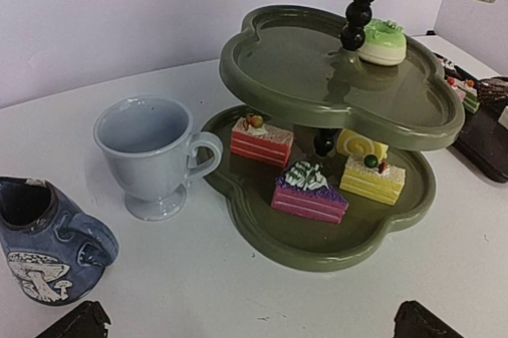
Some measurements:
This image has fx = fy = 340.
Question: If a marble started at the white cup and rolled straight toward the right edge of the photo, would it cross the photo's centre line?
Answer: Yes

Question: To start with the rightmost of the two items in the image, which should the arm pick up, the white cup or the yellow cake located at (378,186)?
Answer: The yellow cake

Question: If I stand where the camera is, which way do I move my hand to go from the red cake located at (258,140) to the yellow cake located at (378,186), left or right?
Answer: Right

